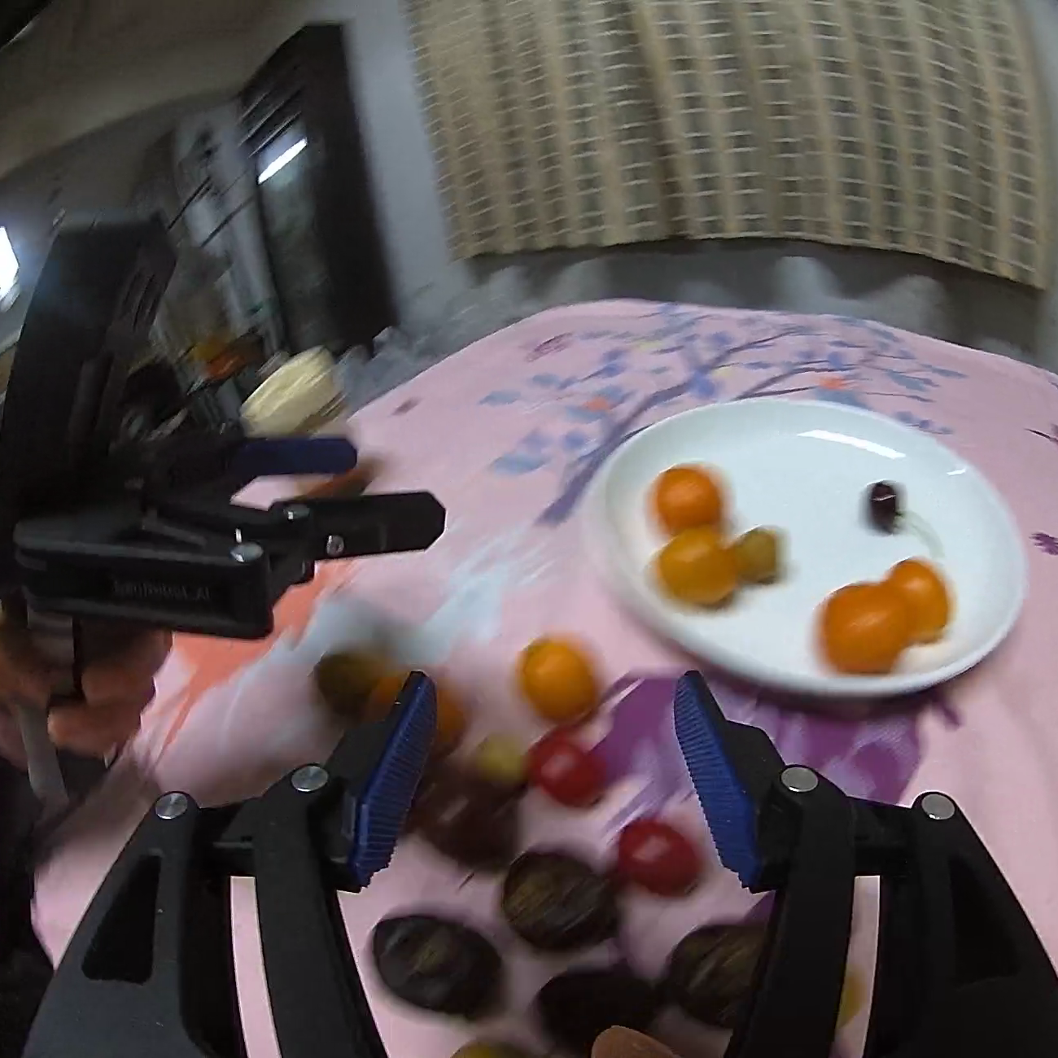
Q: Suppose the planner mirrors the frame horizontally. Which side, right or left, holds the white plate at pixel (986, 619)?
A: left
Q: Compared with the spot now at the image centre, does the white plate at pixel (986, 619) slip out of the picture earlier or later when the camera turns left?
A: earlier
